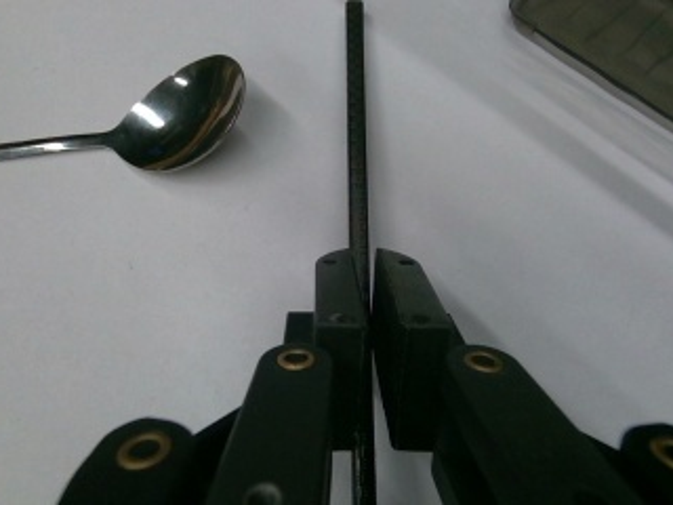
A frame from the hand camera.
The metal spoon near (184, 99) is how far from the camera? around 131 millimeters
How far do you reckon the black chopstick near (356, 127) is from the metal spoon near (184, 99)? around 52 millimeters
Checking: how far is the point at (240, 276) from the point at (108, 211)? around 48 millimeters
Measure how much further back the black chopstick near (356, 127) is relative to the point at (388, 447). around 54 millimeters
